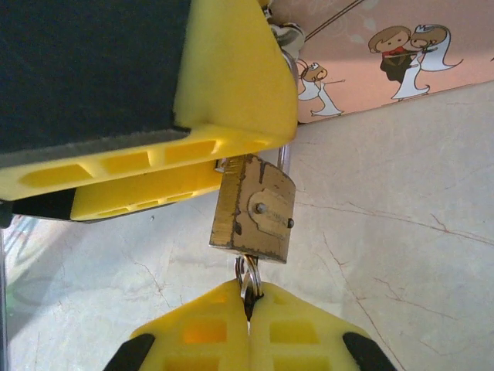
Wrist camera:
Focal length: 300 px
Question: From where the fingers are now, what move reaches the small squarish brass padlock seen at (254, 209)? Give all three directions. In centimetres, please. Answer in a sentence.
Answer: To bring the fingertips to the small squarish brass padlock seen at (254, 209), the gripper must move 0.1 centimeters right, 3.0 centimeters up and 0.3 centimeters forward.

Question: Which ways, and how much each, should the gripper shift so its fingertips land on the thin silver-grey metal key seen at (247, 277)? In centimetres, please. Answer in a sentence.
Answer: Measured from the fingertips in the gripper frame, the thin silver-grey metal key seen at (247, 277) lies 0.0 centimeters left, 1.0 centimeters up and 0.1 centimeters back.

